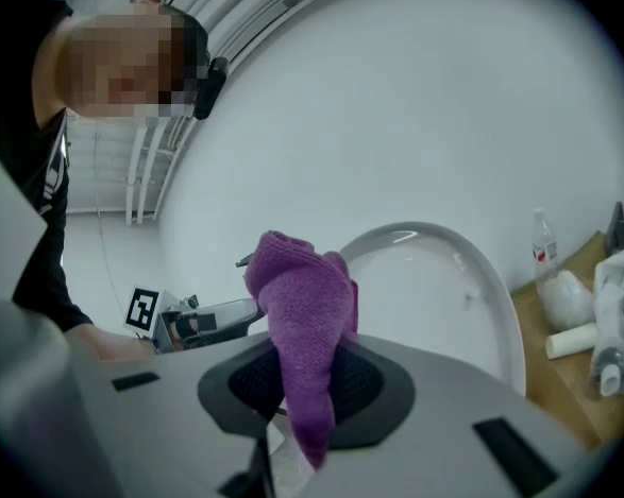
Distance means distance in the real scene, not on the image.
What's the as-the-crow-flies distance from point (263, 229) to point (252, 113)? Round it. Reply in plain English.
The estimated distance from point (252, 113) to point (263, 229) is 70 cm.
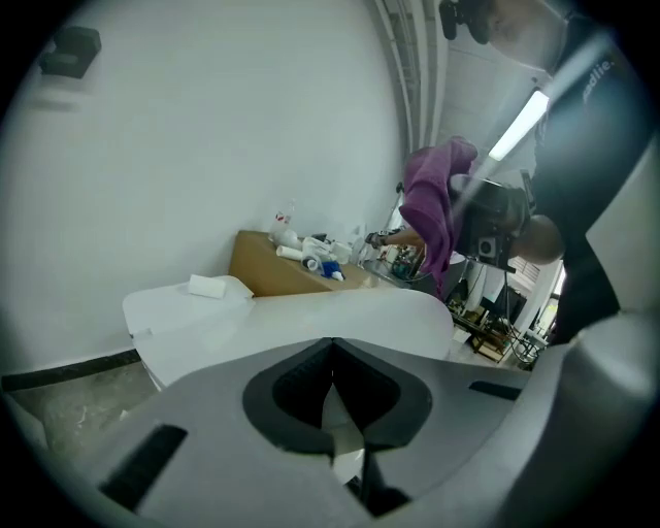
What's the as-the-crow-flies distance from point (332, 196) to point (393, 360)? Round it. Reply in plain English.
The estimated distance from point (393, 360) to point (332, 196) is 127 cm.
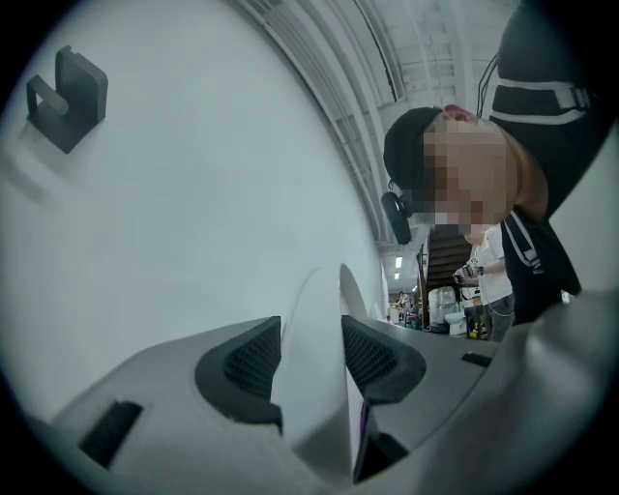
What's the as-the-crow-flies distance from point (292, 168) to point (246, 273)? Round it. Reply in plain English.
The estimated distance from point (246, 273) to point (292, 168) is 48 cm.
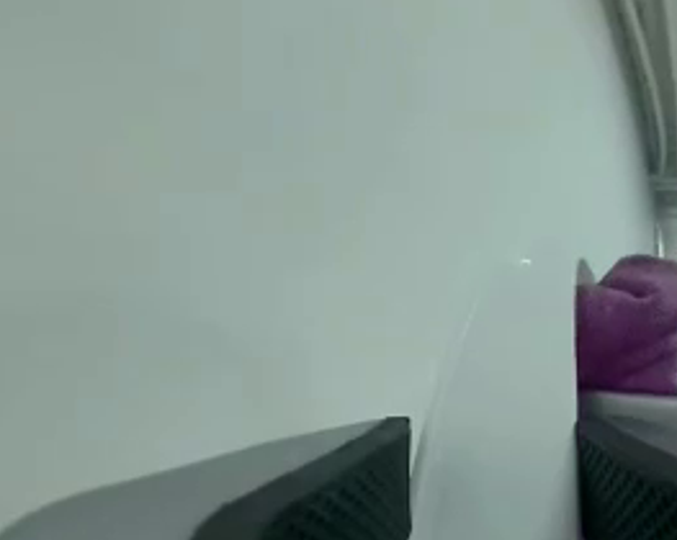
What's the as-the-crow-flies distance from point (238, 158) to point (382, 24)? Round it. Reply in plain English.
The estimated distance from point (382, 24) to point (238, 158) is 24 cm.
